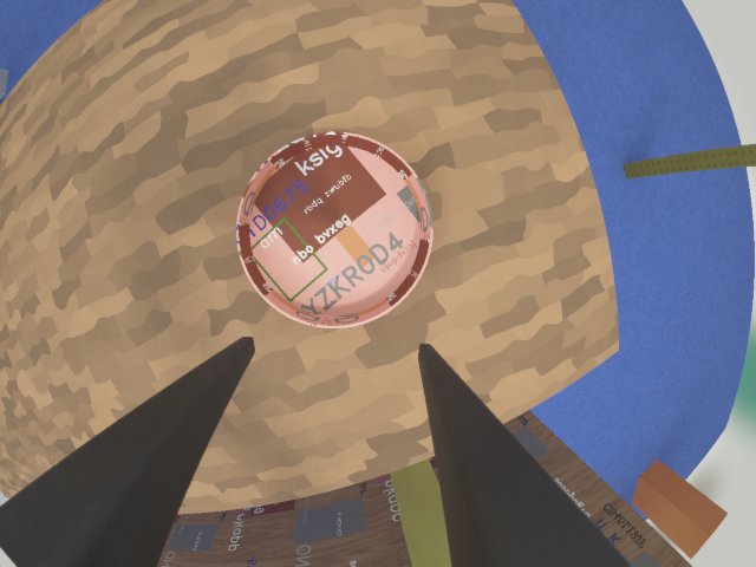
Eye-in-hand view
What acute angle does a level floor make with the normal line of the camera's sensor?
~79 deg
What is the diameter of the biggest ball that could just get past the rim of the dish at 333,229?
~12.5 centimetres
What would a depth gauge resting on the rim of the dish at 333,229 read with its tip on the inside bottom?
~2.0 centimetres
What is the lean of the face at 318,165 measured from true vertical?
~90 deg
